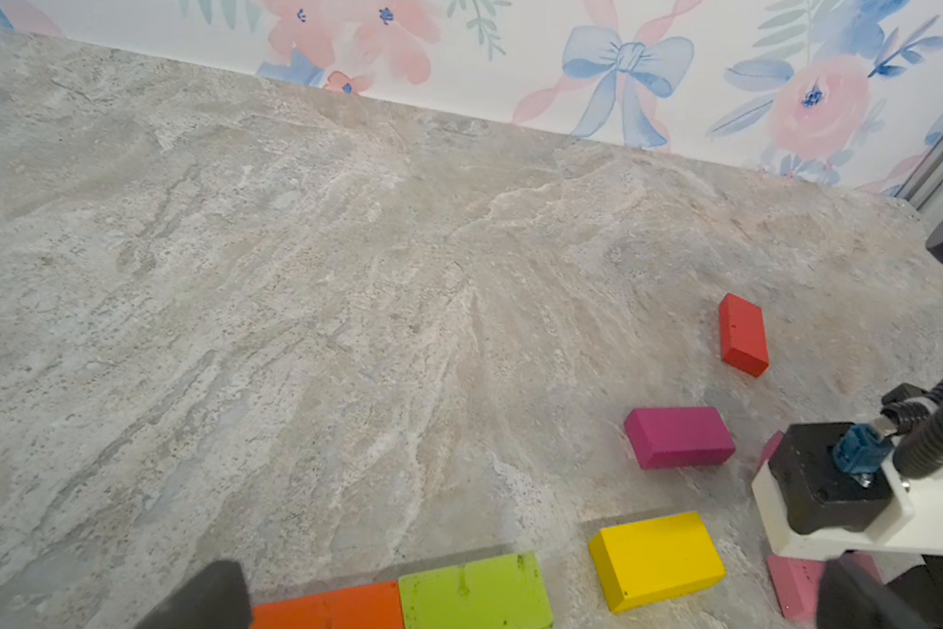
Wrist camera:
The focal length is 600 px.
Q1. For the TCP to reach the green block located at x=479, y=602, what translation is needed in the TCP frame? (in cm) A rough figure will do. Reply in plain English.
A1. Travel 2 cm left, 13 cm down and 9 cm forward.

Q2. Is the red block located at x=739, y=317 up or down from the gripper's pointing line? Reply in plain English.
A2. In the gripper frame, pointing straight at the red block located at x=739, y=317 requires the gripper to move down.

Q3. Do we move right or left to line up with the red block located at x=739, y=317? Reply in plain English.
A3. Right.

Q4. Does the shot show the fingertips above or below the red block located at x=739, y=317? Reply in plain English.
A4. The fingertips appear below the red block located at x=739, y=317 in the shot.

